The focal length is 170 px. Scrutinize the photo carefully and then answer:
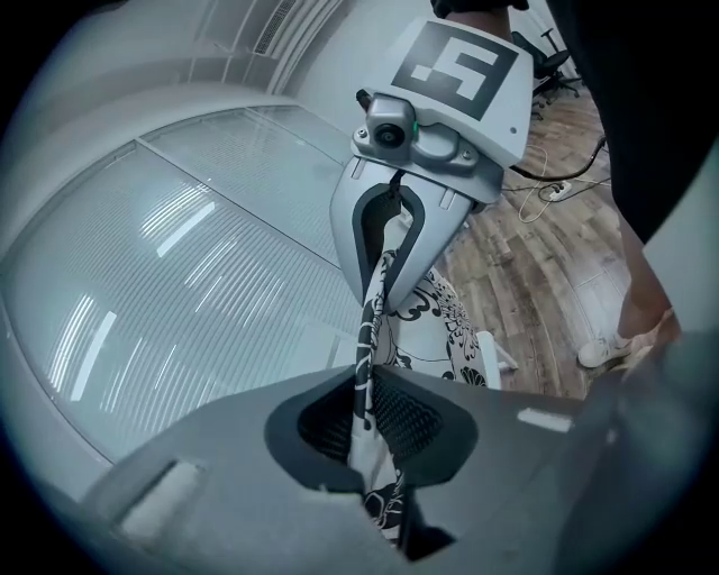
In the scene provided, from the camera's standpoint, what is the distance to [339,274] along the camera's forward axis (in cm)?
85.7

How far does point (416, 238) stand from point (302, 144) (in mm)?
1715

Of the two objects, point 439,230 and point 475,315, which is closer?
point 439,230

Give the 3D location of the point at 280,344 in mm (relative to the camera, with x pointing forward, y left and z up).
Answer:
(560, 292, -222)

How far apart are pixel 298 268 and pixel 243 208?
40.7 cm

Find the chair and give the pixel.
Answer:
(499, 353)

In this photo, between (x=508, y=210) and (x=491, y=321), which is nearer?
(x=491, y=321)

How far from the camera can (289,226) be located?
0.784 meters

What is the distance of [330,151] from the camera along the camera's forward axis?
1.420 metres

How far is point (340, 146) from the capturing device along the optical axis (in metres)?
1.610

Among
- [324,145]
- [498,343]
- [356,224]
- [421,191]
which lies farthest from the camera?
[324,145]

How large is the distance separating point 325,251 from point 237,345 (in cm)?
57.7

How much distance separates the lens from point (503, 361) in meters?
0.575

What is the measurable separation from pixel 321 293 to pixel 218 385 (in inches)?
20.82

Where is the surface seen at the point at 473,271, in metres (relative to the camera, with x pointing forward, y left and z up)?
(1.090, -0.813, 0.087)

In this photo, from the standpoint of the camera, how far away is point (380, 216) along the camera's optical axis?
0.139 m

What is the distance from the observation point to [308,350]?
1.779 ft

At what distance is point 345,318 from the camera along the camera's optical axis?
77.2cm

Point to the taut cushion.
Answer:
(449, 325)
